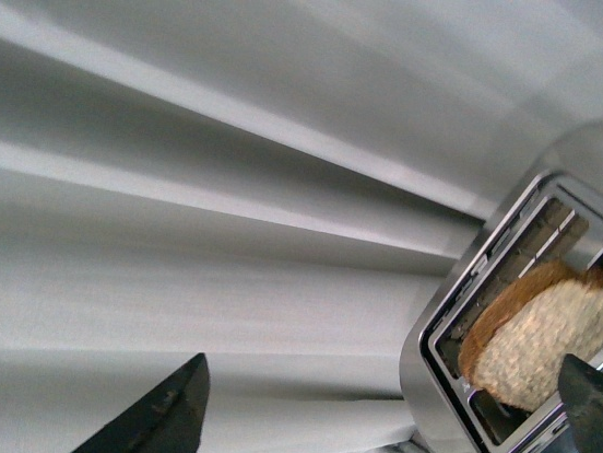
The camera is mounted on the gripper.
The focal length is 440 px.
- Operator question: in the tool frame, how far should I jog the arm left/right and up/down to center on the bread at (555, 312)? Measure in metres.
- 0.109 metres to the right; 0.069 metres down
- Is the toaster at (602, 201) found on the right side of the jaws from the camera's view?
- Yep
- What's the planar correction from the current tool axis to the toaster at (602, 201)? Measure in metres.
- 0.140 metres to the right; 0.020 metres down
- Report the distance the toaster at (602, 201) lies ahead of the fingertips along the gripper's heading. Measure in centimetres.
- 15.5 centimetres
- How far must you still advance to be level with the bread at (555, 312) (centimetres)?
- 11.7 centimetres
